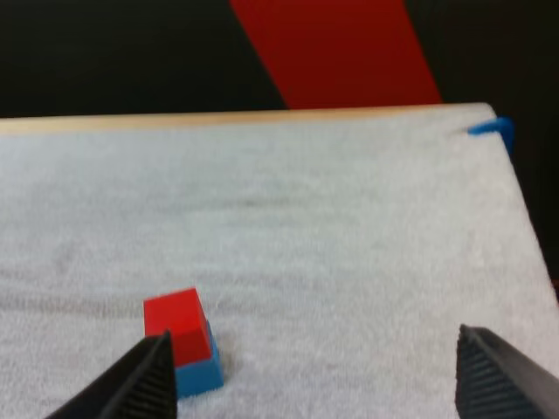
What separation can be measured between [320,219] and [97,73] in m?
0.675

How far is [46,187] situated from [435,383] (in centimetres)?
51.1

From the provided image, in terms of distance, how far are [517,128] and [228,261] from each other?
704 millimetres

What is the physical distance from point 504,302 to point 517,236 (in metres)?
0.091

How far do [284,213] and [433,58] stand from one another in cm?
52.6

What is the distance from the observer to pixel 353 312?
0.458 metres

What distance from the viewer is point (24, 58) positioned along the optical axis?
3.447 ft

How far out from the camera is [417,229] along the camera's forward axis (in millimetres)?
535

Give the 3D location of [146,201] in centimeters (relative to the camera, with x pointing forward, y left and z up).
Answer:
(61.9, 16.2, 1.9)

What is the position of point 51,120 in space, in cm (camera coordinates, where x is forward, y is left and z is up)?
(80.6, 35.3, 14.7)

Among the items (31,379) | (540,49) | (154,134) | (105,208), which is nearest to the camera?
(31,379)

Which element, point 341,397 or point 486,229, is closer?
point 341,397

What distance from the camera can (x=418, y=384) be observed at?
39.9 cm

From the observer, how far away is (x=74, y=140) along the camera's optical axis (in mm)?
752

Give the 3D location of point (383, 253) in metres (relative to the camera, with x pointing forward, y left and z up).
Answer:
(0.513, -0.094, -0.034)

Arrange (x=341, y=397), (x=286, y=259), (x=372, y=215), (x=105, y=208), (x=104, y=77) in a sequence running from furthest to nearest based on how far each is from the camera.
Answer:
(x=104, y=77) → (x=105, y=208) → (x=372, y=215) → (x=286, y=259) → (x=341, y=397)

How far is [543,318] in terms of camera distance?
17.20 inches

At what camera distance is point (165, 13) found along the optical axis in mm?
979

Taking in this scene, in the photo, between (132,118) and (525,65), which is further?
(525,65)

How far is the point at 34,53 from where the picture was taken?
3.430ft

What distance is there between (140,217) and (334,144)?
25.7 centimetres

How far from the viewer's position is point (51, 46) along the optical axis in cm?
103.5

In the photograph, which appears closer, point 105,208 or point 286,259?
point 286,259
